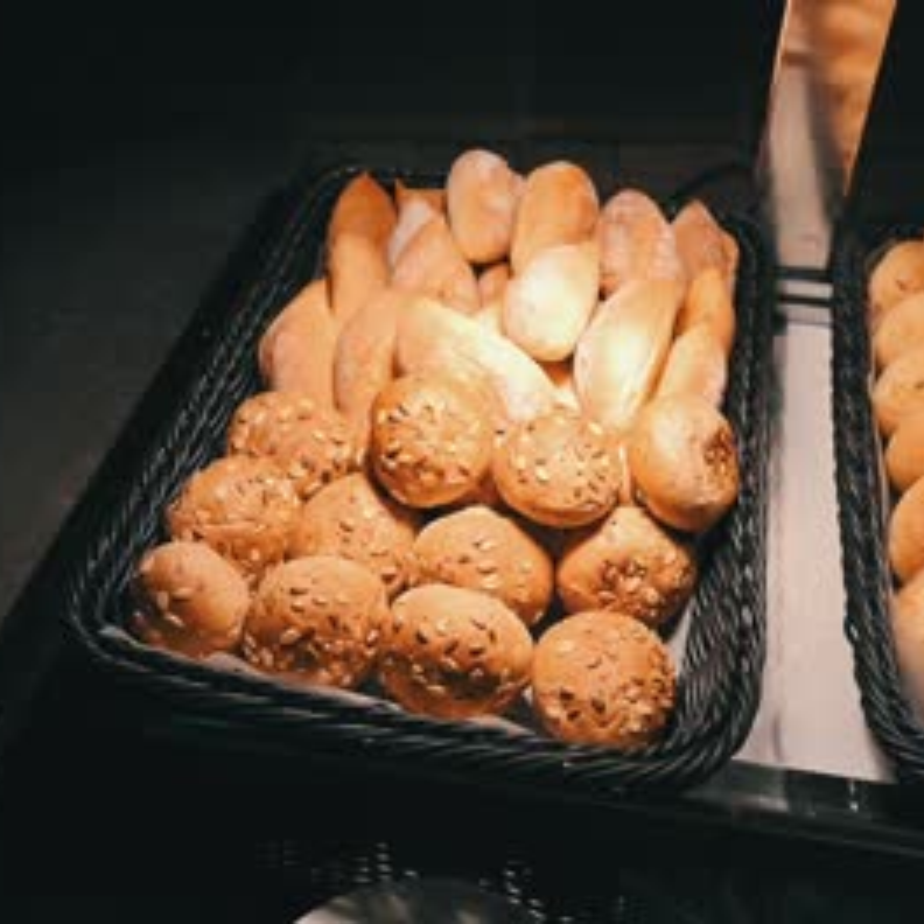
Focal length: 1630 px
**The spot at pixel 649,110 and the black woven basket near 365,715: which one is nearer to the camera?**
the black woven basket near 365,715

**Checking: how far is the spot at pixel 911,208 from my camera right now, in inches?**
39.3in

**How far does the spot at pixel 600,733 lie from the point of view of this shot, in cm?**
70.9cm

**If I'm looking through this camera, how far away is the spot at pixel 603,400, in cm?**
81.9cm

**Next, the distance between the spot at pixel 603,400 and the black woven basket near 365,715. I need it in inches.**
8.2in

